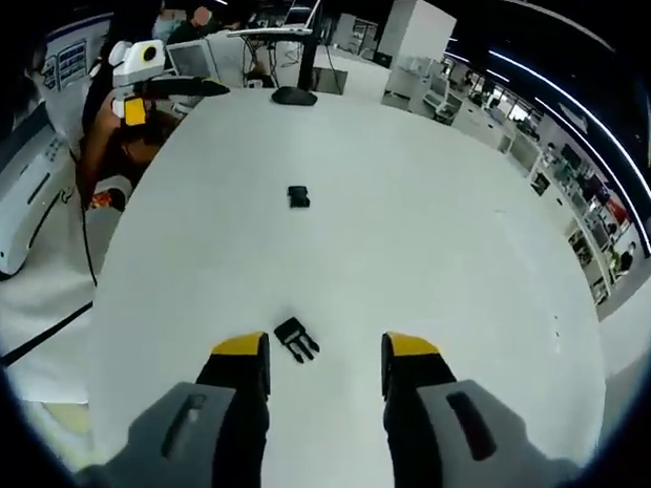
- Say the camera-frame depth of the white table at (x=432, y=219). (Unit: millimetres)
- around 269 millimetres
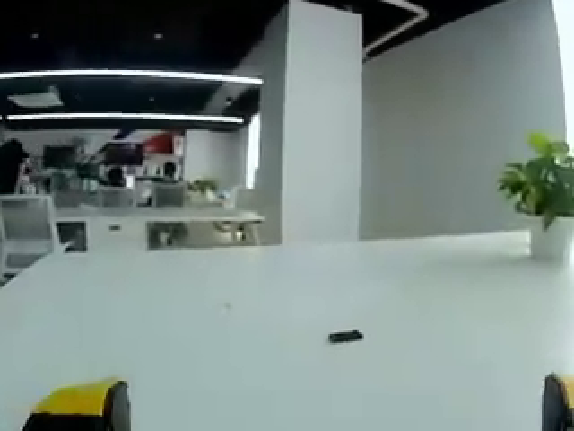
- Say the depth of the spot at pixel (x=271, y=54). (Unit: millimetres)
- around 3700 millimetres
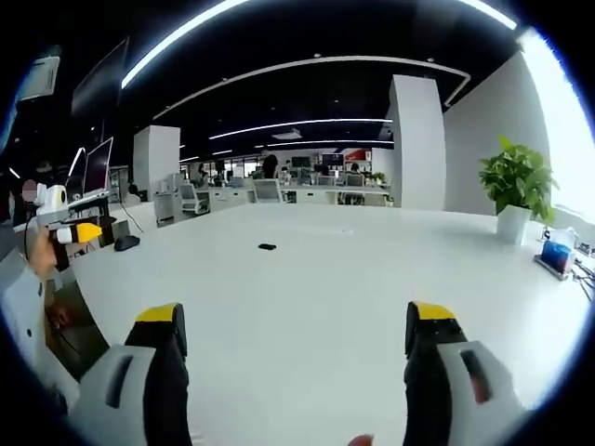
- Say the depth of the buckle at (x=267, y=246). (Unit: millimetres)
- around 496 millimetres
